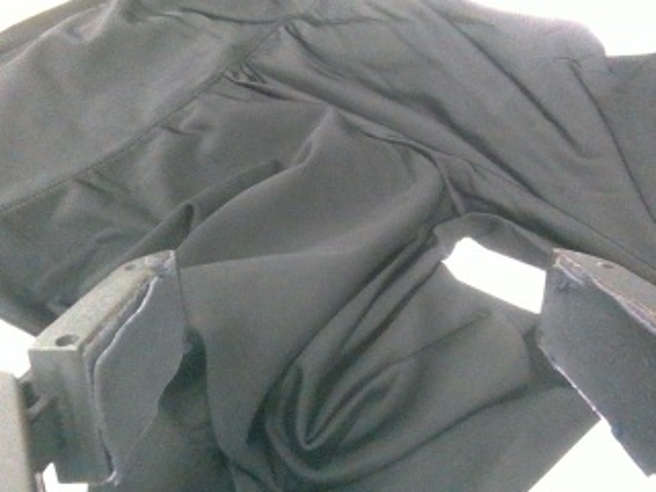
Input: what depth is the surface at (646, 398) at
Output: Approximately 0.069 m
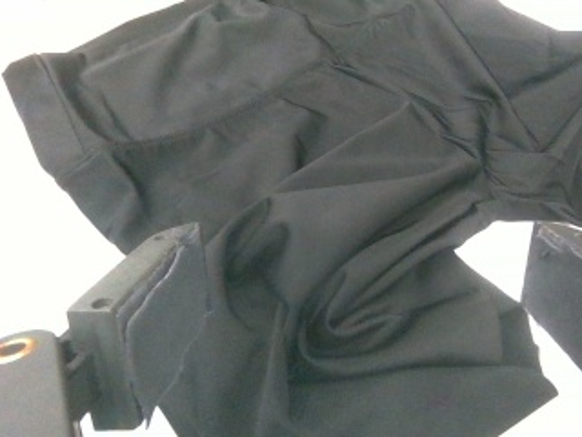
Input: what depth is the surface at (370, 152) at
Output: Approximately 0.211 m
